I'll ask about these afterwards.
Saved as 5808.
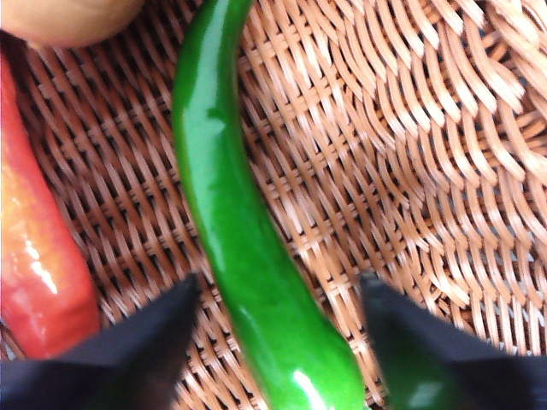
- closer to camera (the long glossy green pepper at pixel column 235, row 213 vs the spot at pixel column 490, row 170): the long glossy green pepper at pixel column 235, row 213
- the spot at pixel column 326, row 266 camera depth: 15.0 cm
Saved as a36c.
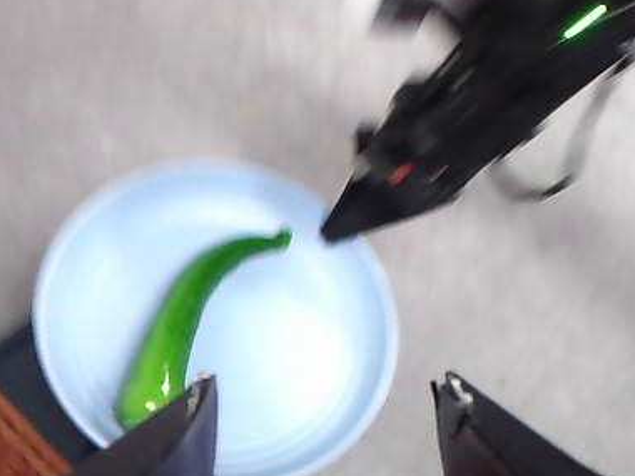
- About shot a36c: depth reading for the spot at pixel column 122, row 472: 9.5 cm
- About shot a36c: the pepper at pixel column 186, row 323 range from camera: 48.5 cm
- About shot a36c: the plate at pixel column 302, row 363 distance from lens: 52.2 cm
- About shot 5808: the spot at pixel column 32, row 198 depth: 11.6 cm
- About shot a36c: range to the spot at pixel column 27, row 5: 75.1 cm
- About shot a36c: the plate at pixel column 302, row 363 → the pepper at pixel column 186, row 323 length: 8.8 cm
